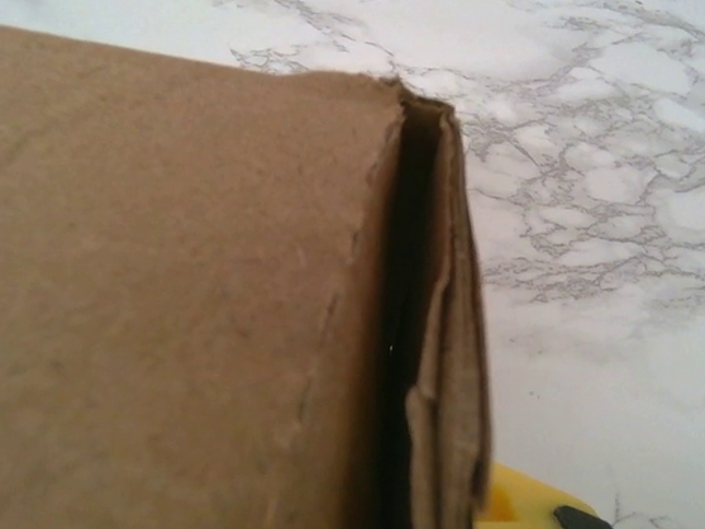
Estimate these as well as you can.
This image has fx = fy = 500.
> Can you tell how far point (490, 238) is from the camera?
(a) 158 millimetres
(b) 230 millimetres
b
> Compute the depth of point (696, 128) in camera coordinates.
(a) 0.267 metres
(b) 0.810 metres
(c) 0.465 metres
a
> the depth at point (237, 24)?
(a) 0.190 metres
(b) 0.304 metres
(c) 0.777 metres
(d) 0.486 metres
b
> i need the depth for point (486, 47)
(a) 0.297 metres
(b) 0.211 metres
a
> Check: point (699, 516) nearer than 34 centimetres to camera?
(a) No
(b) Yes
b
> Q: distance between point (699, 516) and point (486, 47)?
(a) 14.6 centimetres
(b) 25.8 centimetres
b
